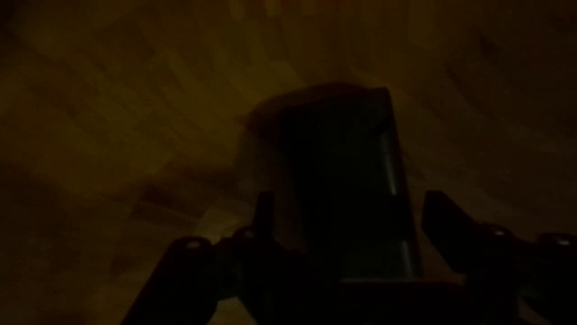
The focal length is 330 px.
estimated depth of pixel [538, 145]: 16.5 centimetres
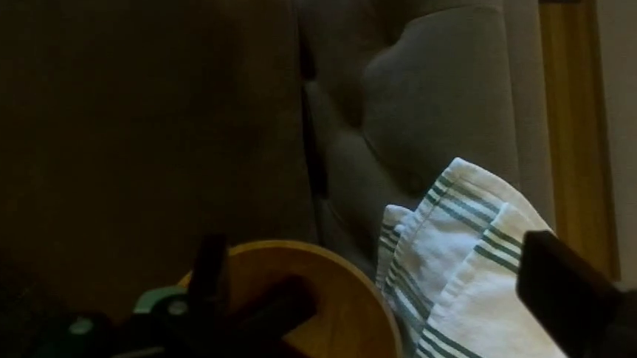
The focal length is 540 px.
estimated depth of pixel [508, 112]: 54.2 centimetres
